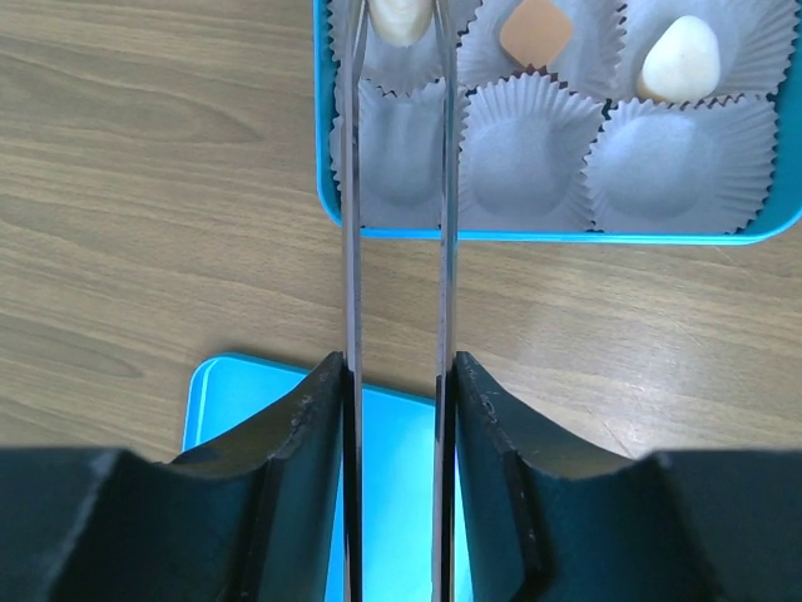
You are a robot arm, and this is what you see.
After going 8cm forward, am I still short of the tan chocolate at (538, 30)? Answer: yes
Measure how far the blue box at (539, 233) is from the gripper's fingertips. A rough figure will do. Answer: 8cm
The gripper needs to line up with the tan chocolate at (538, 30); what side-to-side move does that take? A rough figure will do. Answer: right 6cm
